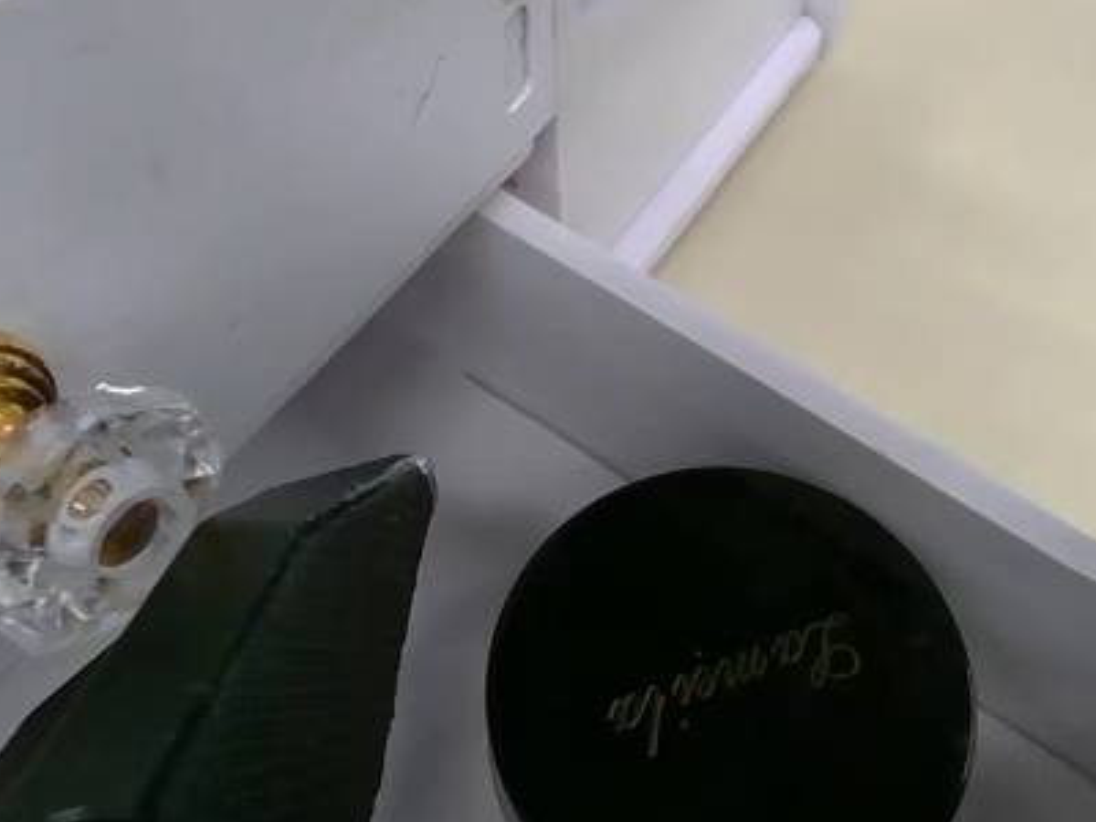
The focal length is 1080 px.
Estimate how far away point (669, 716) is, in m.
0.108
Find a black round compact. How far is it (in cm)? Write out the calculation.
Pixel: (735, 697)
Edge pixels: (489, 717), (974, 717)
Size in pixels = 974 - 489 = 485 px
True size: about 4.9 cm
Distance = focal length * true size / size in pixels = 1080 * 4.9 / 485 = 10.9 cm
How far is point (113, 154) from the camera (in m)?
0.078
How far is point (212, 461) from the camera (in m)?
0.081
